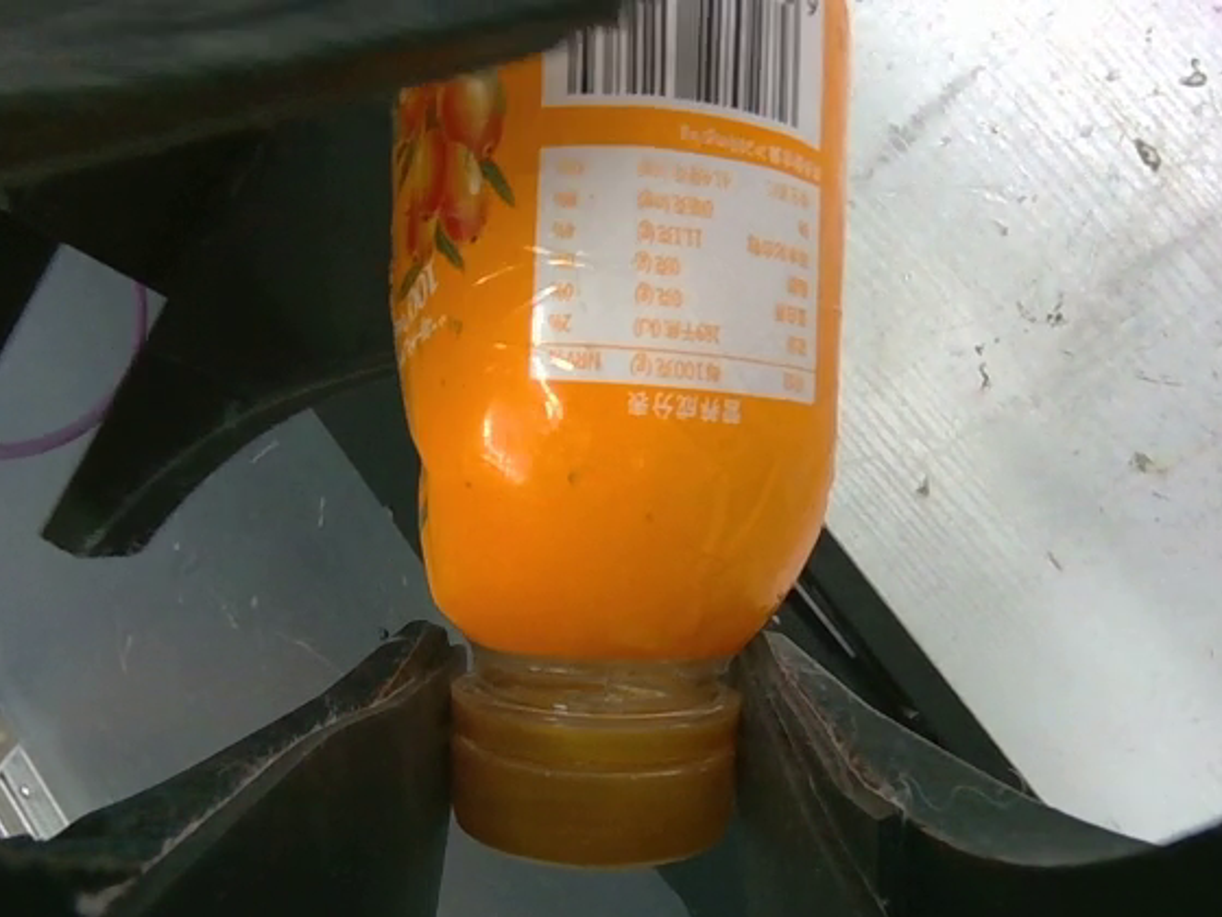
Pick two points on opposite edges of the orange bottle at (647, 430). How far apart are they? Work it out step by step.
Real size ~ 5.2 cm
Edge pixels: (410, 423), (834, 437)
Apparent size = sqrt((834 - 410)**2 + (437 - 423)**2) = 424 px
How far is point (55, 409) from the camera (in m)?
0.56
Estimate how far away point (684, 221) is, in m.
0.10
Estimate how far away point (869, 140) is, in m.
0.33
